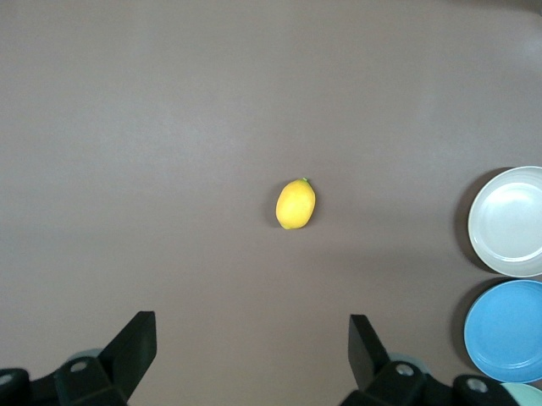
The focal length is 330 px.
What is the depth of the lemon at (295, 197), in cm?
56.2
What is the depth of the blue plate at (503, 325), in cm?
62.0
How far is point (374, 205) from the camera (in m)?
0.60
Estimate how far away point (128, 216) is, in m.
0.61
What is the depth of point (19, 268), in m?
0.63
